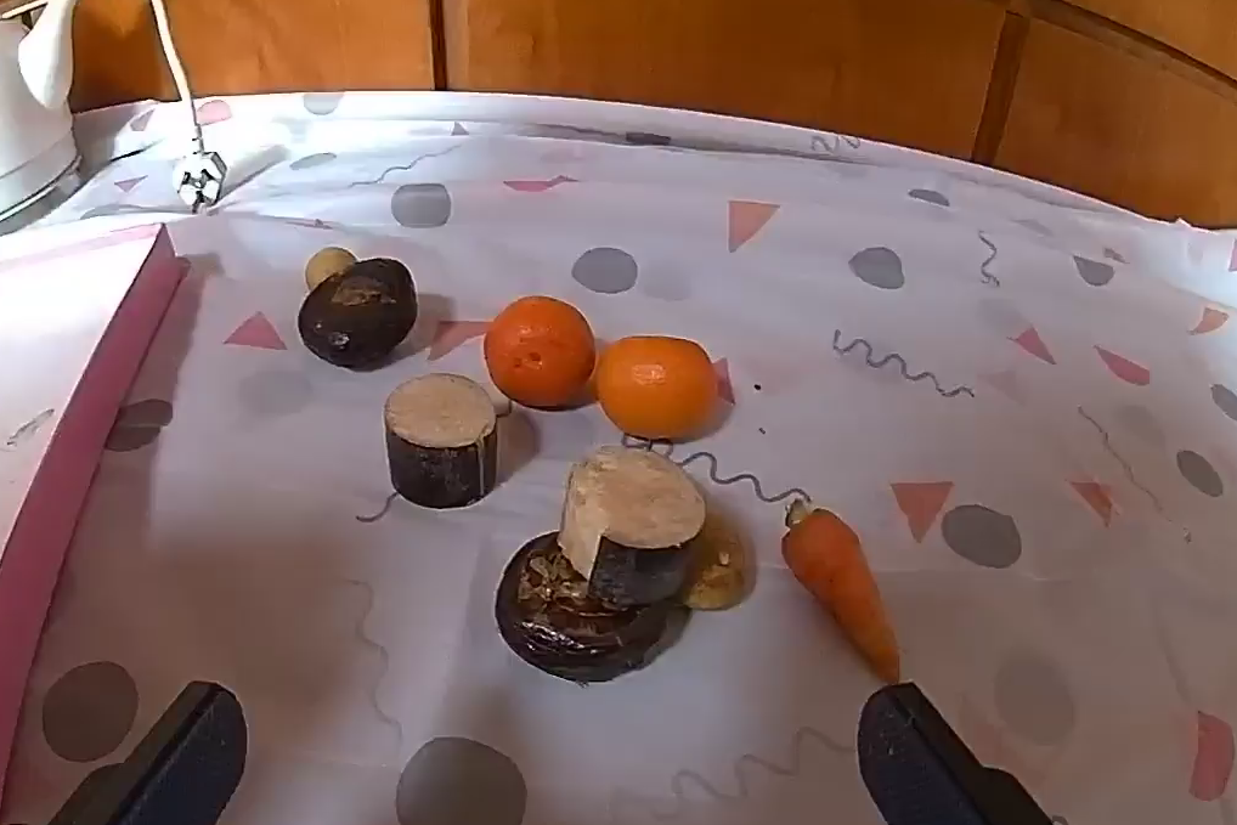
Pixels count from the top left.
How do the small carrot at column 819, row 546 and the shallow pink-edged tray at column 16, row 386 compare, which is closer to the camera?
Between the small carrot at column 819, row 546 and the shallow pink-edged tray at column 16, row 386, the lens is nearest to the small carrot.
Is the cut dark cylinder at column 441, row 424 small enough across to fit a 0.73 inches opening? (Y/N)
N
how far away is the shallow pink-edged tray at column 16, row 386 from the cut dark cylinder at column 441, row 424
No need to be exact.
The segment joining the cut dark cylinder at column 441, row 424 and the shallow pink-edged tray at column 16, row 386 has a length of 8 inches.
